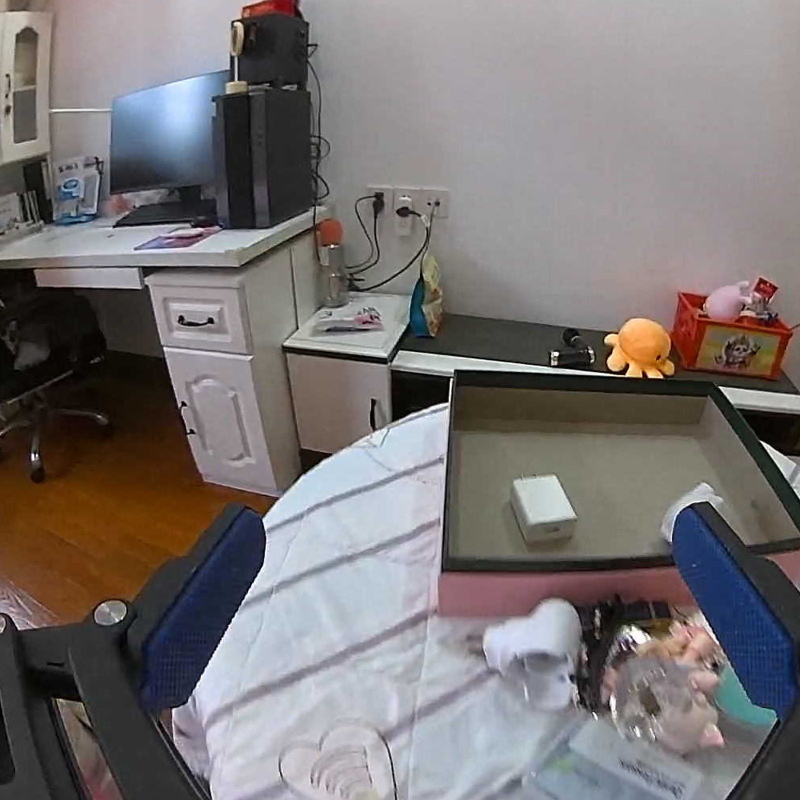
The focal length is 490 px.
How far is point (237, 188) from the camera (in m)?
1.113
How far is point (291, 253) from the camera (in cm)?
124.1
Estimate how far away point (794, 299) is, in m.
1.362
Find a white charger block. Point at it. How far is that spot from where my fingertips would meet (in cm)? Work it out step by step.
Where the fingertips would meet: pixel (463, 492), depth ≈ 13.1 cm
White charger block: pixel (540, 503), depth ≈ 36.3 cm
Ahead = object depth − fingertip depth = 36.3 − 13.1 = 23.2 cm
Right of the fingertips ≈ 5.8 cm
Down from the fingertips ≈ 7.1 cm
Straight-line distance = √(ahead² + right² + down²) = √(23.2² + 5.8² + 7.1²) = 24.9 cm
